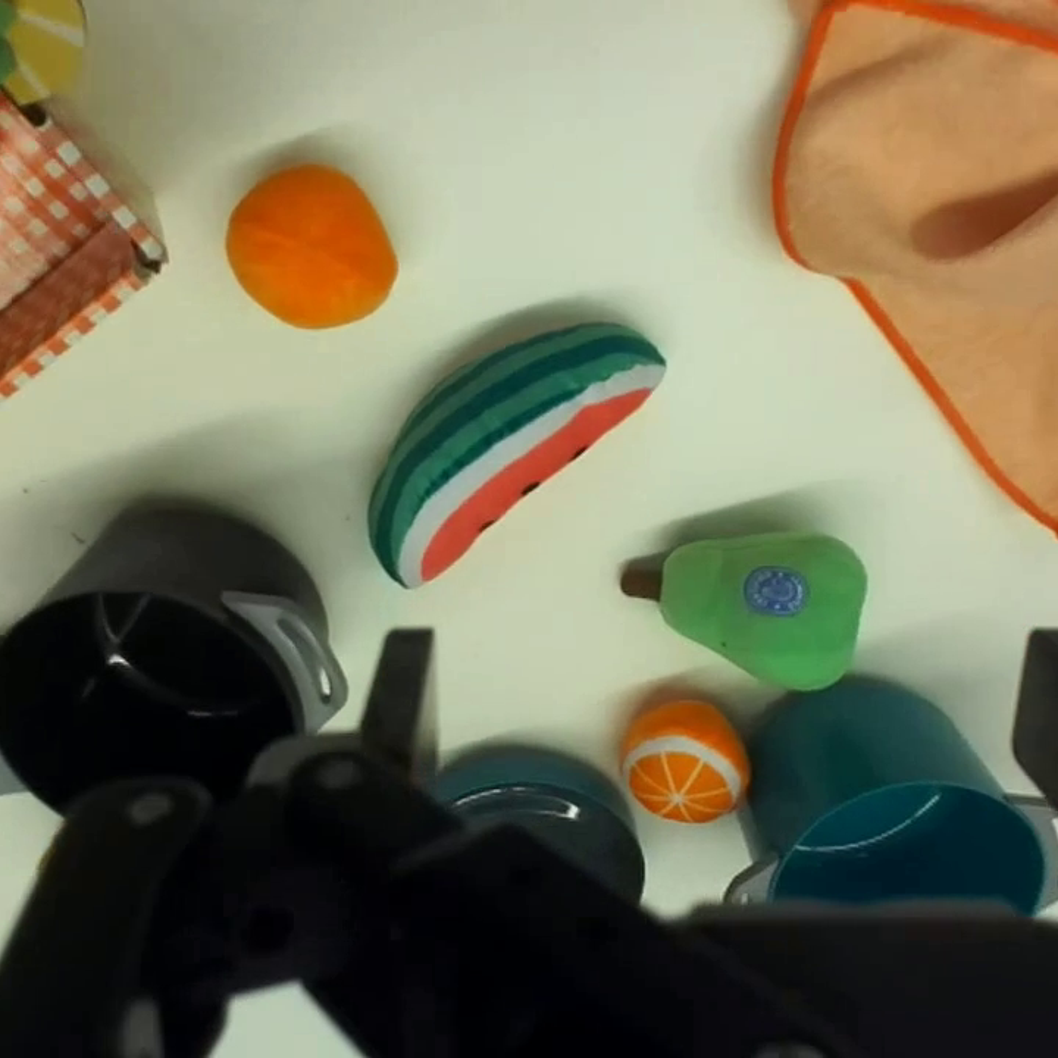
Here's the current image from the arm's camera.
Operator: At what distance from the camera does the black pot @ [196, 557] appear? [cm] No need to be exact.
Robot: The depth is 39cm.
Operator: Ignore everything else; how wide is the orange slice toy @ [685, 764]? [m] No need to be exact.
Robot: 0.05m wide.
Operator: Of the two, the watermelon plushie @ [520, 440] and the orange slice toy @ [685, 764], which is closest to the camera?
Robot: That would be the watermelon plushie.
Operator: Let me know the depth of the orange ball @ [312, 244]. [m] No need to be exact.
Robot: About 0.35m.
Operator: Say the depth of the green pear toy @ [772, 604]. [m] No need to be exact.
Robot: Approximately 0.42m.
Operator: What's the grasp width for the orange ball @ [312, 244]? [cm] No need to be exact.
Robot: 5cm, roughly.
